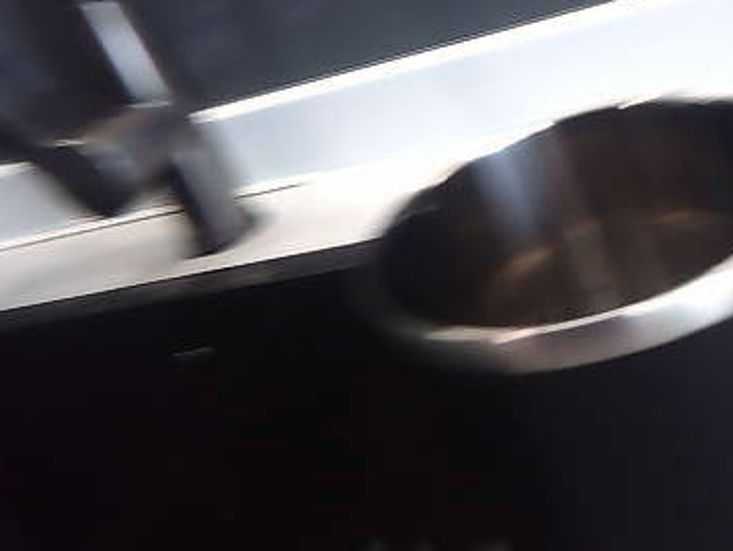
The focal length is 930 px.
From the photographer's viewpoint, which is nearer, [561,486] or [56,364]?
[561,486]

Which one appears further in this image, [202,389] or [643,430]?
[202,389]

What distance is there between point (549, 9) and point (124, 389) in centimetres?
30.3

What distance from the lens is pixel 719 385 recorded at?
4.94 inches

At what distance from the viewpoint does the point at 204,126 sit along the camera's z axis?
0.542m

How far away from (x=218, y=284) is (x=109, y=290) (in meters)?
0.085

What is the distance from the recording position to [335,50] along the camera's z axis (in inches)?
21.57

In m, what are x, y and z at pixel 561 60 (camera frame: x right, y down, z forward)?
(0.104, -0.115, 0.488)

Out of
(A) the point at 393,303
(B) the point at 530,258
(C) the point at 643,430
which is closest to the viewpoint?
(C) the point at 643,430

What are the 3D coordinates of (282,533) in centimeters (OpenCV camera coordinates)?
(-4.5, 14.1, 53.6)

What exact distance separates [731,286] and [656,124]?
6.4cm

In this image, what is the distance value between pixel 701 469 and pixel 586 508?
19mm

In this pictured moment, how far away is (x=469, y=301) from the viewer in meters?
0.179

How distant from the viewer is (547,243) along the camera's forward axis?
187 millimetres

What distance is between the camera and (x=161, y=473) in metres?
0.542

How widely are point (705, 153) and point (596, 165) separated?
0.022 meters

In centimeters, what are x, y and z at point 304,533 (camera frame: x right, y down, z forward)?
(-3.2, 14.0, 53.0)

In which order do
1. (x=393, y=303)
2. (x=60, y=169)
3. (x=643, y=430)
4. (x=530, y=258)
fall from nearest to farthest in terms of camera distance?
(x=643, y=430) → (x=393, y=303) → (x=530, y=258) → (x=60, y=169)

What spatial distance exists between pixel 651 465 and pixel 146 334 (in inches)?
15.22

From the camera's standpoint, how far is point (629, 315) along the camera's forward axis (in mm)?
121

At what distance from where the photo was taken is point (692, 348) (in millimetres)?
123

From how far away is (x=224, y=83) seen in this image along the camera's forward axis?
1.916ft

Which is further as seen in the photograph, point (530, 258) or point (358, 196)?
point (358, 196)
